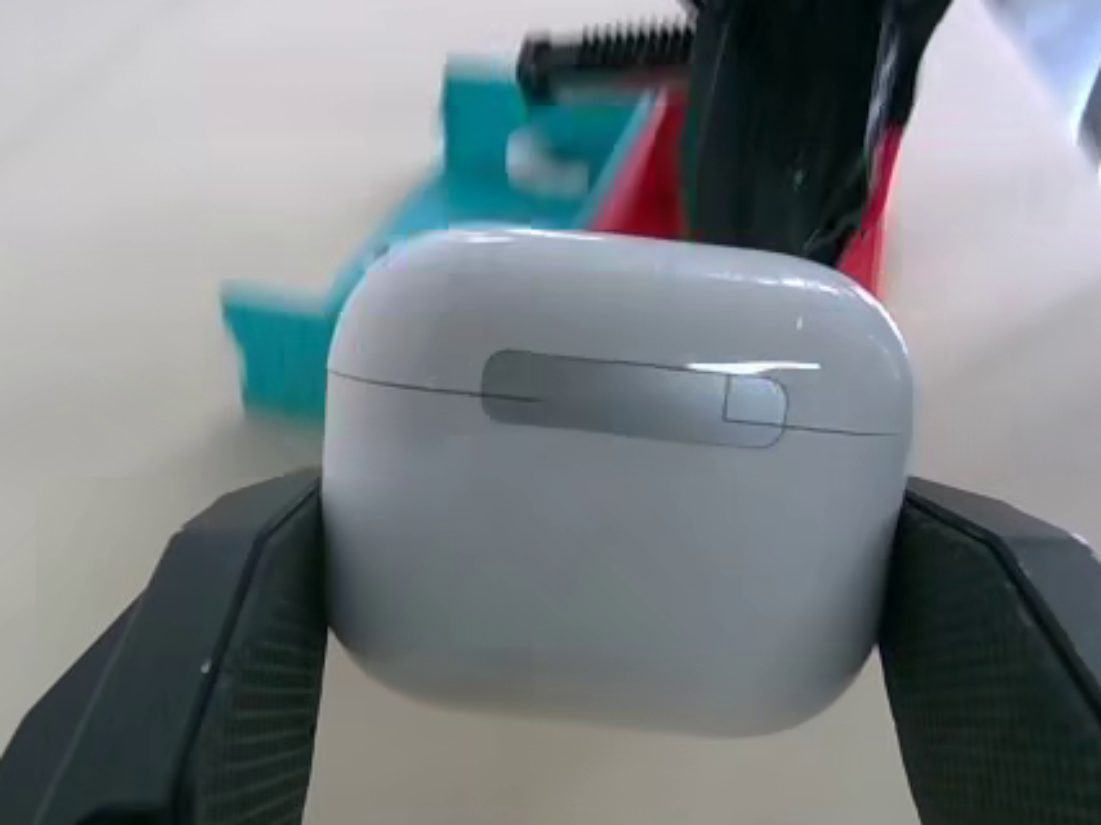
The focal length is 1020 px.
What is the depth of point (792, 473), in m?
0.087
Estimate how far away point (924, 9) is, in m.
0.173
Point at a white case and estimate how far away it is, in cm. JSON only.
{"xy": [614, 455], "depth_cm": 8.8}
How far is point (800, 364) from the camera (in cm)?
8.7
